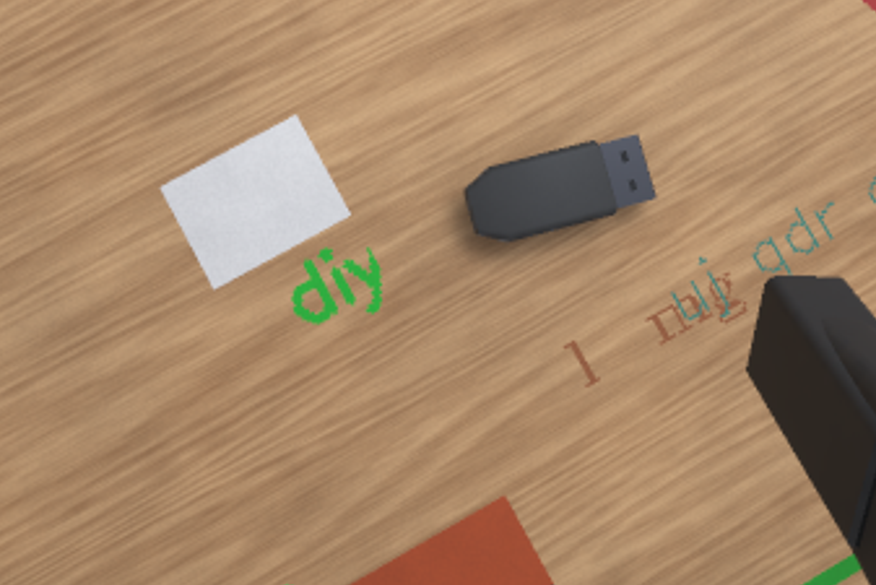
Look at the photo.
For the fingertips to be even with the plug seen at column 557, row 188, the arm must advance 11 cm.
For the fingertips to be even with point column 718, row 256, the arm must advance 11 cm.
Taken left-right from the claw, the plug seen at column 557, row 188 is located 5 cm right.
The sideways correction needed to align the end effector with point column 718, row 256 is 9 cm right.
